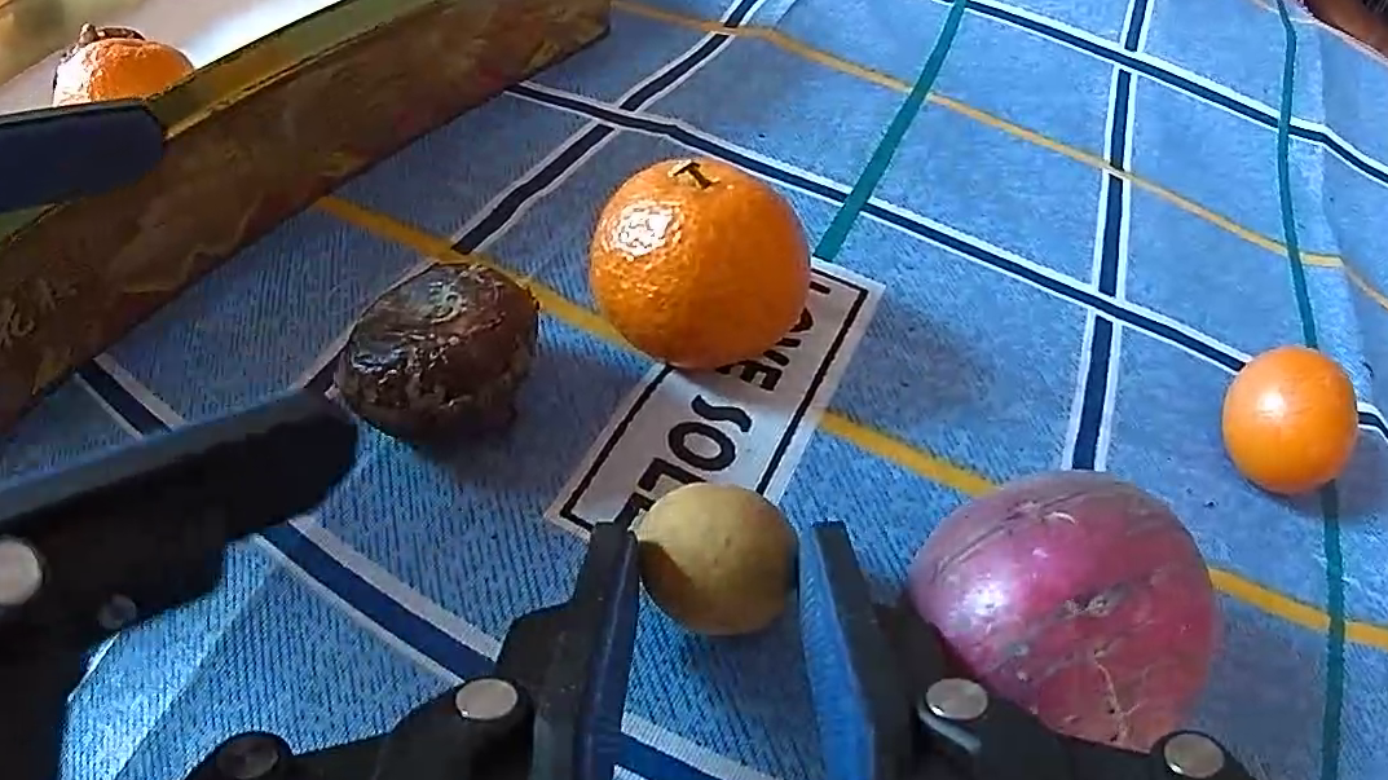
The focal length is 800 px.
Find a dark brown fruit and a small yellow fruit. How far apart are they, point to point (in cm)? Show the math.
Dark brown fruit: pixel (437, 353), depth ≈ 13.3 cm
Small yellow fruit: pixel (712, 560), depth ≈ 11.9 cm
Gap in the image plane ≈ 5.7 cm
Depth gap = 13.3 - 11.9 = 1.4 cm
Straight-line distance = sqrt(gap in the image plane^2 + depth gap^2) = sqrt(5.7^2 + 1.4^2) = 5.9 cm
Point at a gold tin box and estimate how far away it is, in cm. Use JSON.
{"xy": [392, 21], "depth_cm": 19.1}
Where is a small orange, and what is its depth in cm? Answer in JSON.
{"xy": [1289, 419], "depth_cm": 15.1}
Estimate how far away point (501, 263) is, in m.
0.187
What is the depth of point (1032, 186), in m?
0.240
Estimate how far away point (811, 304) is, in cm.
19.0
